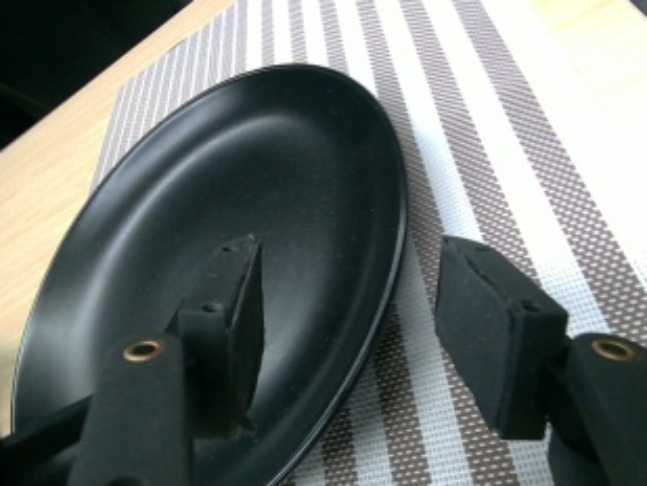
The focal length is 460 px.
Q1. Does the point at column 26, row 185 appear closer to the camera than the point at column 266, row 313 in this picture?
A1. no

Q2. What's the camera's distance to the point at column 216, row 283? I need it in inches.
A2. 3.2

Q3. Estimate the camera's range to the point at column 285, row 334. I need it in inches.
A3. 7.0

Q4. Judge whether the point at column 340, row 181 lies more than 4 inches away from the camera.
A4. yes

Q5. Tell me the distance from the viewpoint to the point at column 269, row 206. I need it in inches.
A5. 8.4

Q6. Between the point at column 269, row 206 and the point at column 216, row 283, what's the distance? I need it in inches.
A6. 5.3

